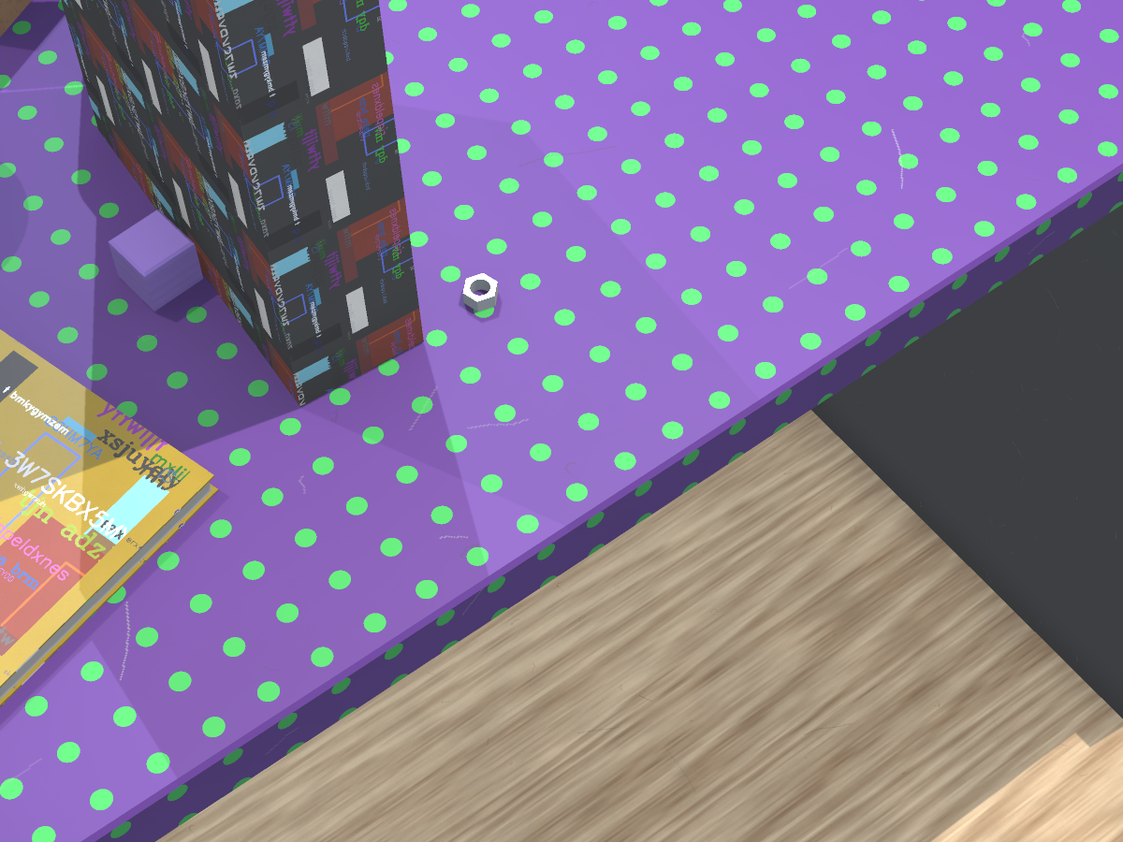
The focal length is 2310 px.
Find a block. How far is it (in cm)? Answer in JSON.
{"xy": [155, 260], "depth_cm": 91.7}
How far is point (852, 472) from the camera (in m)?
1.675
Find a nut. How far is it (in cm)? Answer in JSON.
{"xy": [480, 284], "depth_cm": 93.3}
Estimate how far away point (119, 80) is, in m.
0.904
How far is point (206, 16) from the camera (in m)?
0.739
